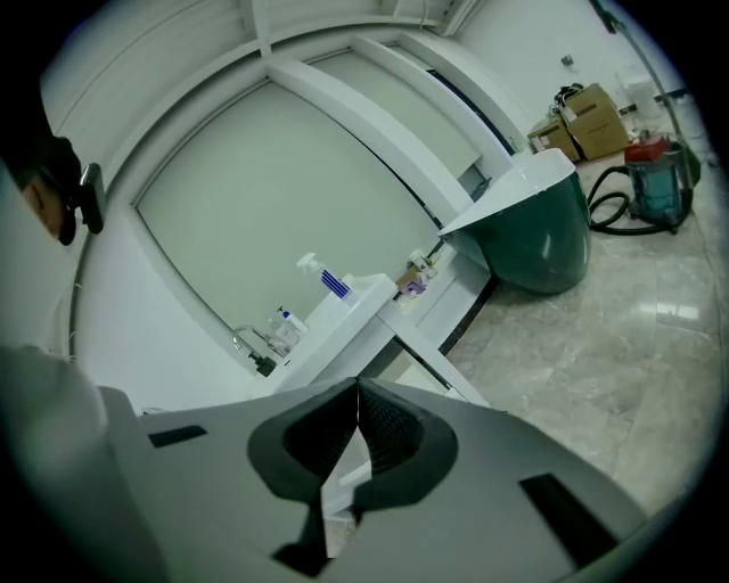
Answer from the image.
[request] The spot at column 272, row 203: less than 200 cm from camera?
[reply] yes
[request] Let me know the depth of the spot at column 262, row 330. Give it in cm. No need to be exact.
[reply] 105
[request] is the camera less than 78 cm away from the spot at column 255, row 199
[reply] no
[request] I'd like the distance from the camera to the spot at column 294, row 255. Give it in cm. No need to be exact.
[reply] 108
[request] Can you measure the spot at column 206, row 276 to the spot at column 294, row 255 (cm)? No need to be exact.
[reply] 67
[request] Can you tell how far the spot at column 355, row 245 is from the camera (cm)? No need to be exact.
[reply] 114
